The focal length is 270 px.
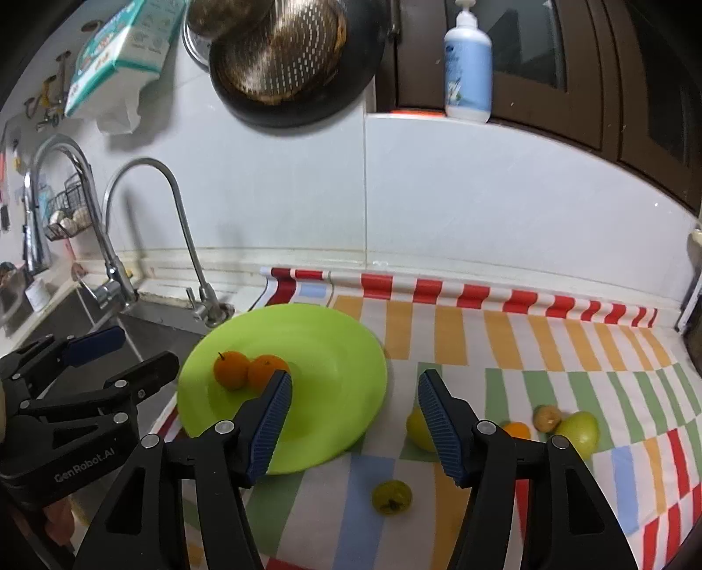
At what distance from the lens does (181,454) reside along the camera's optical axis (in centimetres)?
6.0

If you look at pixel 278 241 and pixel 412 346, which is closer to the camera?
pixel 412 346

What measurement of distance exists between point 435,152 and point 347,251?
18.0cm

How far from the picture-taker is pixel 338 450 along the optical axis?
187 mm

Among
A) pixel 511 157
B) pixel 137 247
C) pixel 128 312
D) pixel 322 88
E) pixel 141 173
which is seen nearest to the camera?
pixel 322 88

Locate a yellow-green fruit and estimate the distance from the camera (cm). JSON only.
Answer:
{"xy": [417, 428], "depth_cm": 19.1}

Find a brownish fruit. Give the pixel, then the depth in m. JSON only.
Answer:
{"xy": [547, 418], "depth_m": 0.187}

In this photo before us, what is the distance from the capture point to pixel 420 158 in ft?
0.921

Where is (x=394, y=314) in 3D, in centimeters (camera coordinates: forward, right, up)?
(35.4, 5.2, -1.6)

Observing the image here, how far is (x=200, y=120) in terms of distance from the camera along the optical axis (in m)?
0.285

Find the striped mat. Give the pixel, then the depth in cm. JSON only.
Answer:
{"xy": [549, 351], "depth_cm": 28.0}

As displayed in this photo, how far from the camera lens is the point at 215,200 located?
0.364 meters

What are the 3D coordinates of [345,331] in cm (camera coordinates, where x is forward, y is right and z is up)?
(30.7, -1.1, -3.3)

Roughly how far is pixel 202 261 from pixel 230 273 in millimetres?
68

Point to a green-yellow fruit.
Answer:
(579, 432)

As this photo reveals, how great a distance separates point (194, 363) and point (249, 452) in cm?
24.5

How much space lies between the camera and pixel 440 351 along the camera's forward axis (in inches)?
11.63

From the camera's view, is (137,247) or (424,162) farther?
(137,247)

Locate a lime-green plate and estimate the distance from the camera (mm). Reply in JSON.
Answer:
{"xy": [342, 333], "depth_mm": 305}

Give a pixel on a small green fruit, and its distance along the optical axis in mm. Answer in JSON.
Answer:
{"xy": [392, 496], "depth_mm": 151}

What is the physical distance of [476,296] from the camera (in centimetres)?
34.0

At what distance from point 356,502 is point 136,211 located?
0.618m

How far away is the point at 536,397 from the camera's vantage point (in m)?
0.230
